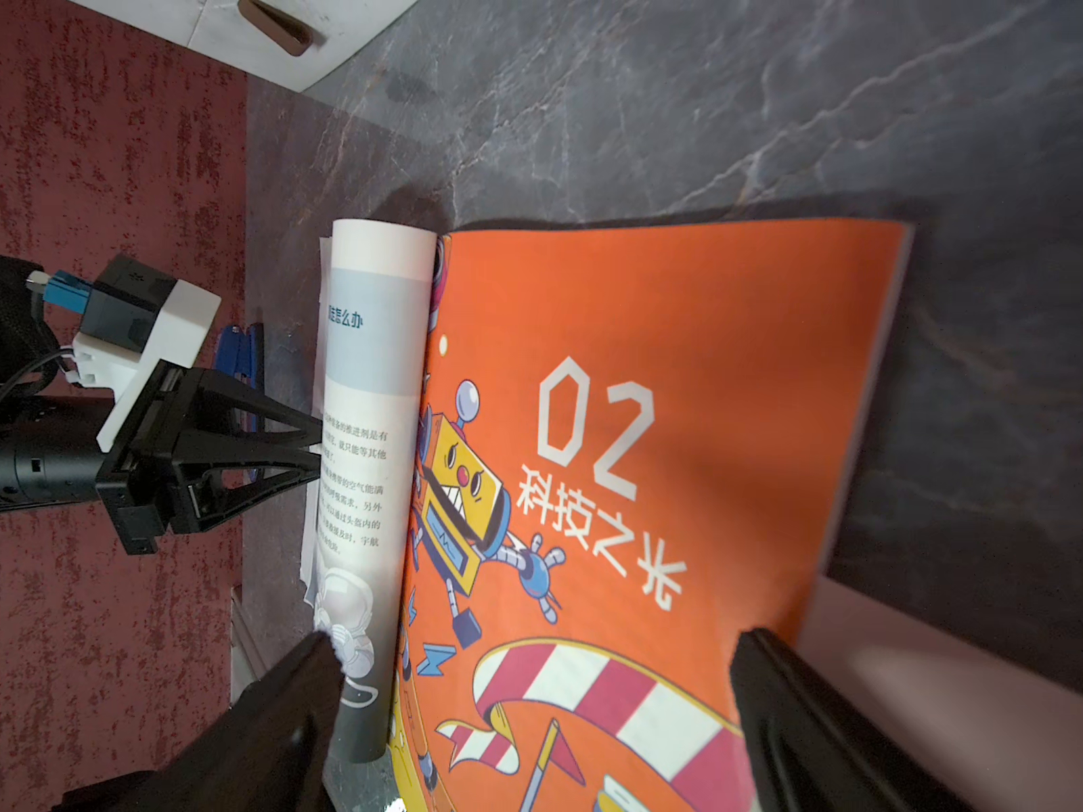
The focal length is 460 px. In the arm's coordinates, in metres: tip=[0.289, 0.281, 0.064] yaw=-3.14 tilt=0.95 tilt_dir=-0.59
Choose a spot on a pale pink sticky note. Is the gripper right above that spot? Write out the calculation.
Pale pink sticky note: pixel (944, 674)
Spot straight below the gripper: (665, 596)
Offset right in the picture ~ 0.057 m
Offset up in the picture ~ 0.001 m
Picture right, in the arm's axes = (cos(yaw), sin(yaw)) = (cos(-3.14), sin(-3.14)) = (-1.000, -0.002)
Picture up, in the arm's axes = (-sin(yaw), cos(yaw)) = (0.002, -1.000)
Move = offset right * picture right + offset up * picture up = 0.057 * (-1.000, -0.002) + 0.001 * (0.002, -1.000) = (-0.057, -0.001) m
Goal = tip + move = (0.289, 0.281) + (-0.057, -0.001) = (0.232, 0.280) m
Distance to move = sqrt((-0.057)**2 + (-0.001)**2) = 0.057 m
Lined up (within 0.02 m)? 0.057 >= 0.02, so no
